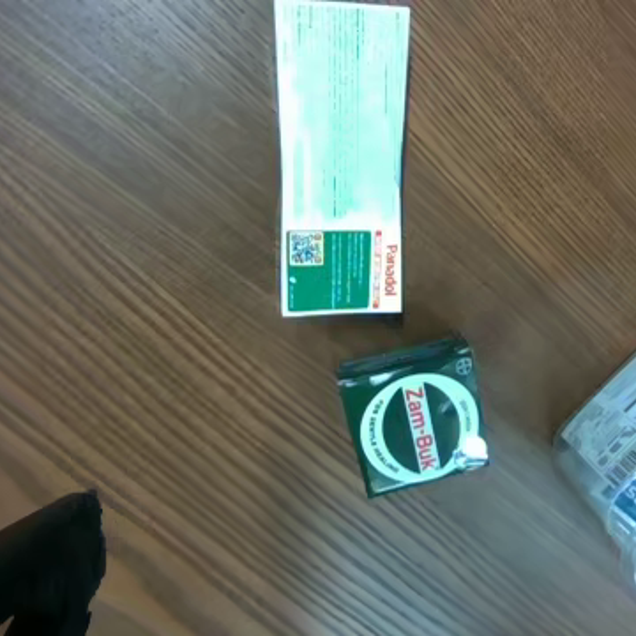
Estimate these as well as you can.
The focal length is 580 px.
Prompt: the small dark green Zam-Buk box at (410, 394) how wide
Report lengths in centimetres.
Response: 5.9cm

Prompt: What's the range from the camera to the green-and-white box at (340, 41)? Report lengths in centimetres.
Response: 21.3cm

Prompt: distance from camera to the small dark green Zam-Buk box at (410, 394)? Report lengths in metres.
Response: 0.255m

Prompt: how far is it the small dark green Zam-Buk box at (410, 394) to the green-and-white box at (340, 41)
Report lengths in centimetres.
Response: 14.6cm

